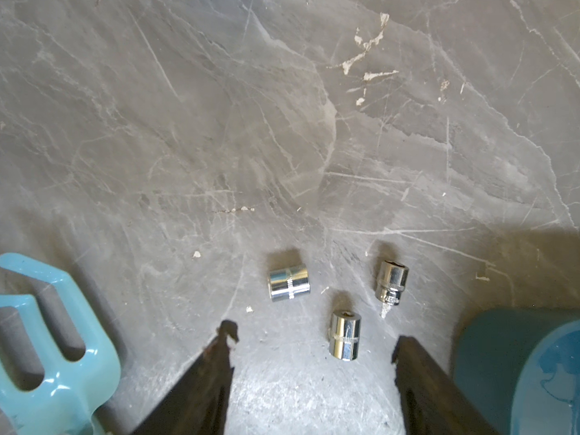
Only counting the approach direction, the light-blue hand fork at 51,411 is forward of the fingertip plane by 3 centimetres.
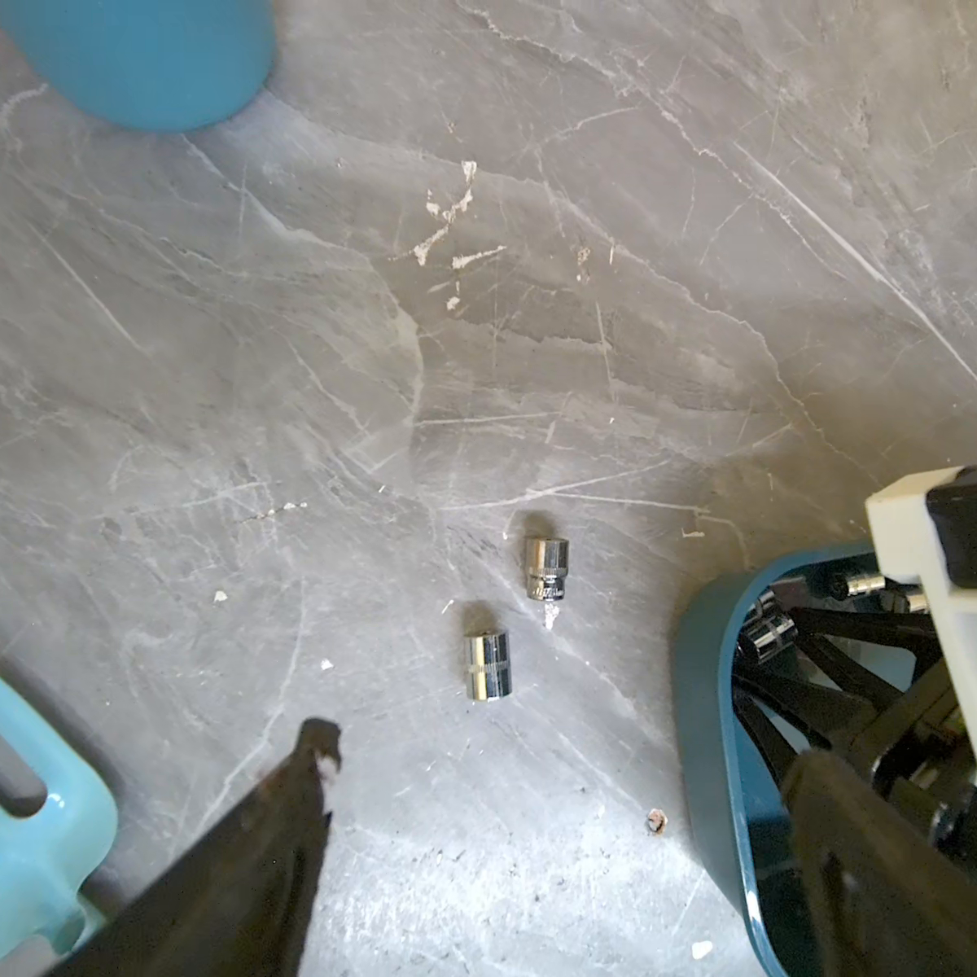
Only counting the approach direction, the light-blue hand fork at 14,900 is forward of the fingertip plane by 4 centimetres.
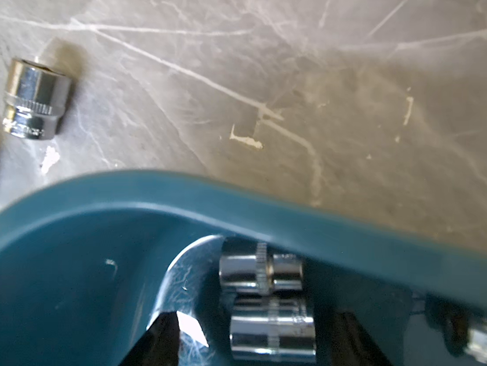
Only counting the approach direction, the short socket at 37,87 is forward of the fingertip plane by 4 centimetres.
